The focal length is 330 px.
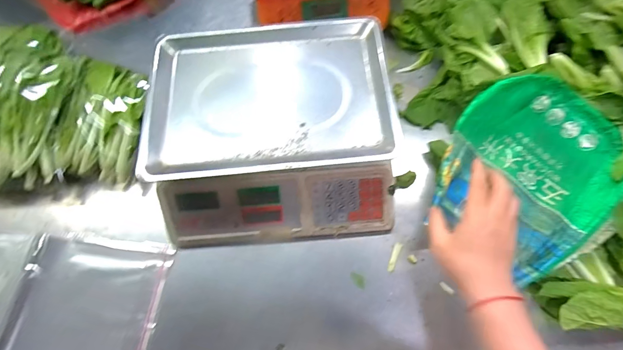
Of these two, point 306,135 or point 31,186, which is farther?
point 31,186

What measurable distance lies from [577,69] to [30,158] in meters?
0.806

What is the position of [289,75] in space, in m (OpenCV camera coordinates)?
(-0.032, -0.150, 0.502)

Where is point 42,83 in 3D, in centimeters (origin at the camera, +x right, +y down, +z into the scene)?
(-37.1, -12.6, 48.6)

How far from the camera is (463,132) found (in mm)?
452

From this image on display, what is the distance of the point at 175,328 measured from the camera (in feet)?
1.471

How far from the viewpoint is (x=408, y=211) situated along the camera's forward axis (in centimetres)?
49.5

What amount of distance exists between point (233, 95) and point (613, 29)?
0.557 metres

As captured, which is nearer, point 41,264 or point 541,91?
point 541,91

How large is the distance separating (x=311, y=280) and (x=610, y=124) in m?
0.475

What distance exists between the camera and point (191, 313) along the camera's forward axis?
1.495ft

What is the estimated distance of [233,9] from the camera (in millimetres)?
742

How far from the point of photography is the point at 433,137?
55.1cm

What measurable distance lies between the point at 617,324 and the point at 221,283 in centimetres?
53.4

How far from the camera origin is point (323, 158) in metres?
0.431

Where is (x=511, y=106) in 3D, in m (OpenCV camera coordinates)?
(0.287, -0.097, 0.450)

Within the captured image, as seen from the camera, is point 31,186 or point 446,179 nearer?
point 446,179

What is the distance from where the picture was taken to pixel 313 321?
0.439m

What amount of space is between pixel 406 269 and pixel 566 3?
46.4 cm

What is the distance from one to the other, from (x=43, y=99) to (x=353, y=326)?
0.537 metres

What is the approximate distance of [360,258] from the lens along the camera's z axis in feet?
1.532
